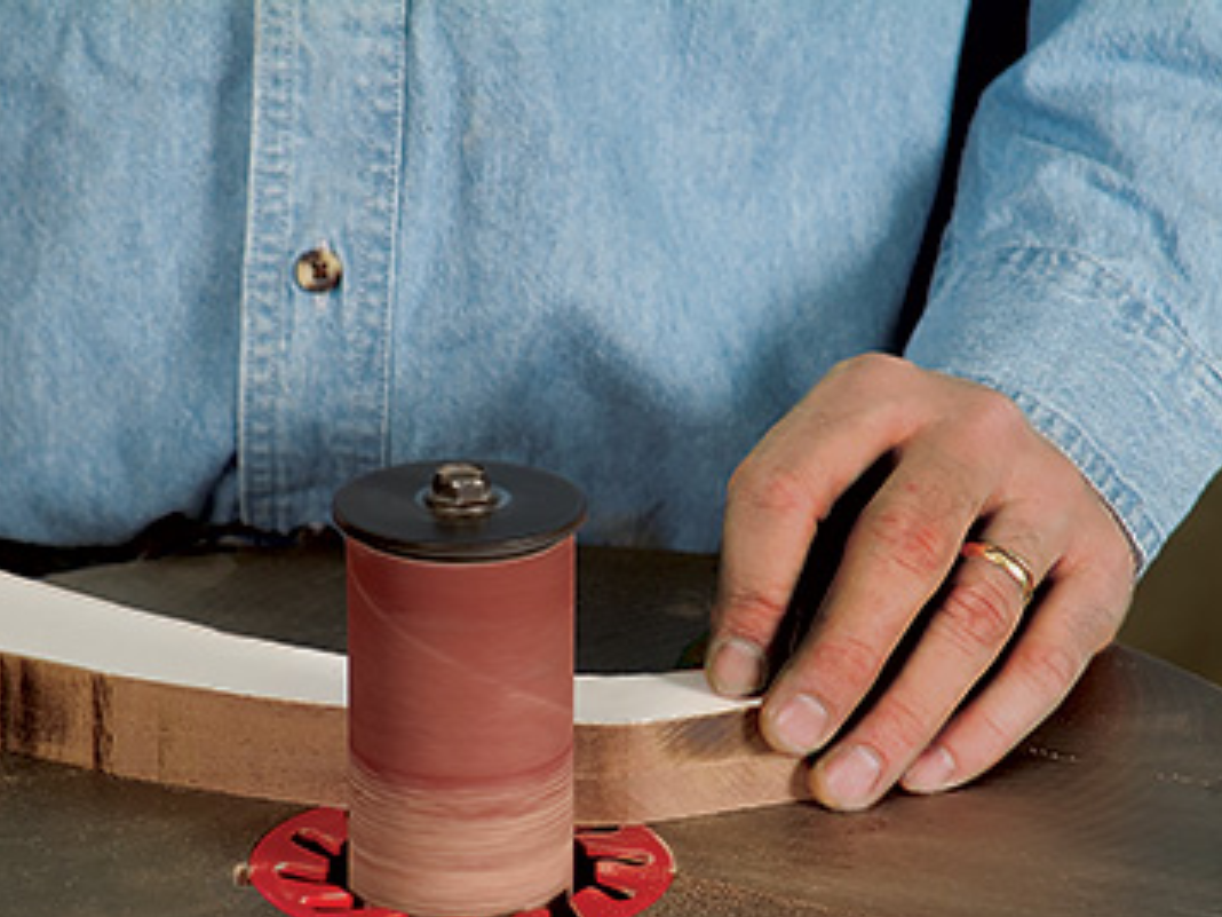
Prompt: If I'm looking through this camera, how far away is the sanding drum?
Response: 68.2 centimetres

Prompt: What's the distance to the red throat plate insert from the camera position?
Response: 70.2 centimetres

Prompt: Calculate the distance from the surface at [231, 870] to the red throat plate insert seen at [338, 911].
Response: 3.0 centimetres

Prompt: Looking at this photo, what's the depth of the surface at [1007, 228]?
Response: 87.5 centimetres

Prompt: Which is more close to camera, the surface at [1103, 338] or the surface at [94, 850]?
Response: the surface at [94, 850]

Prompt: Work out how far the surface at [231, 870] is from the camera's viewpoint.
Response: 71.7 centimetres

